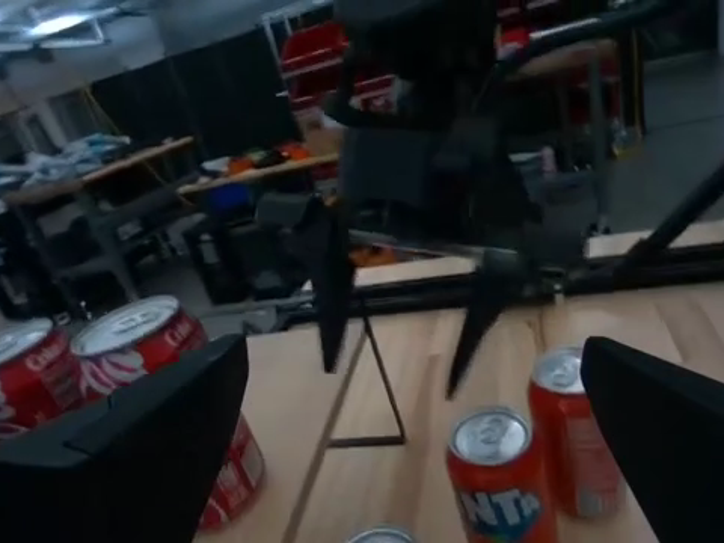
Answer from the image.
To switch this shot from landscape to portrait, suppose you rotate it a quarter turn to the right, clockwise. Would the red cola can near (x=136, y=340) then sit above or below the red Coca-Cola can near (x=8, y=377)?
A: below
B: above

A

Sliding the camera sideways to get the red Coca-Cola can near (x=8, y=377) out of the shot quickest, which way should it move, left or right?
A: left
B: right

B

